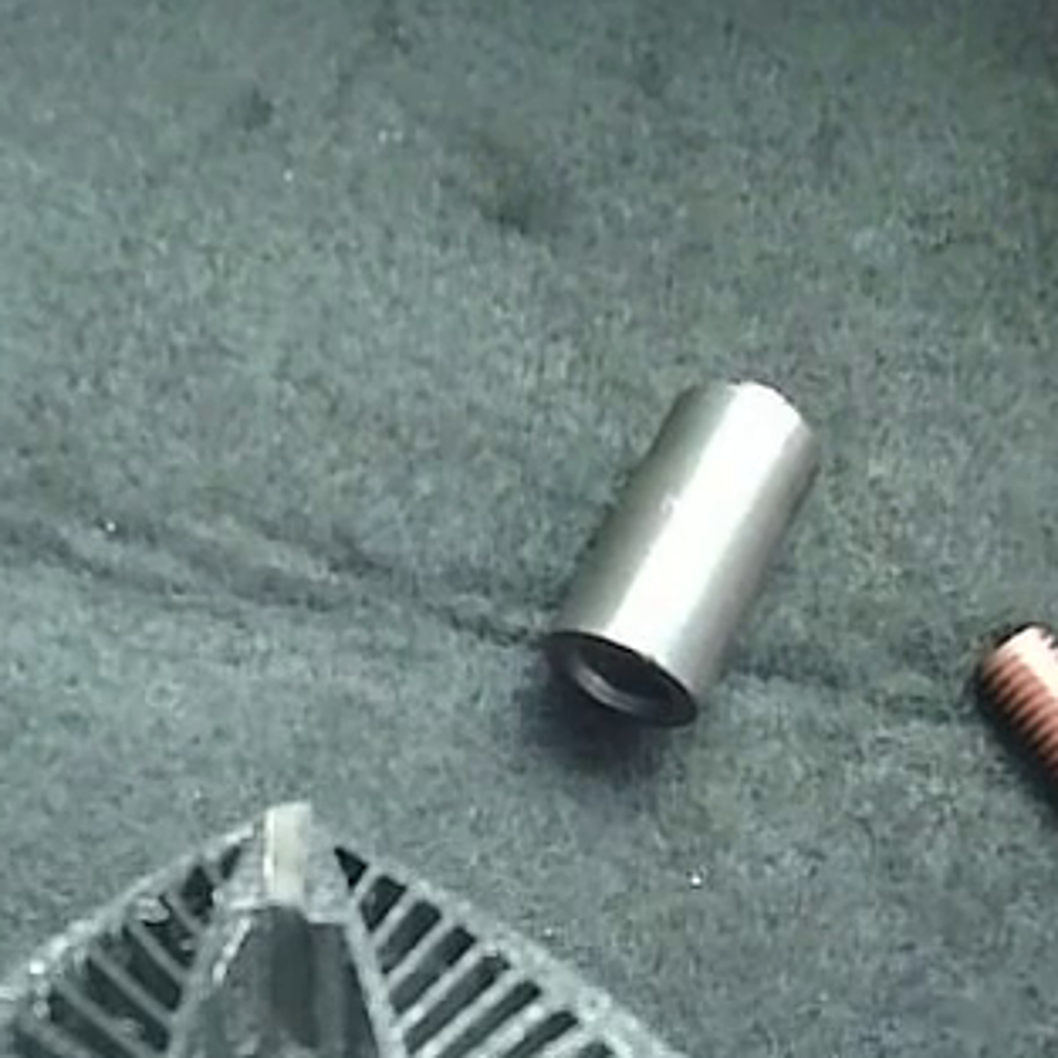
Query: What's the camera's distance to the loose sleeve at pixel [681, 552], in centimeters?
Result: About 15.3 cm.
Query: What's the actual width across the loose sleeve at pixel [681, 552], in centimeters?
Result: Close to 1.7 cm.
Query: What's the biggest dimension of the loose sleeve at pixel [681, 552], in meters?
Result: My estimate is 0.037 m.
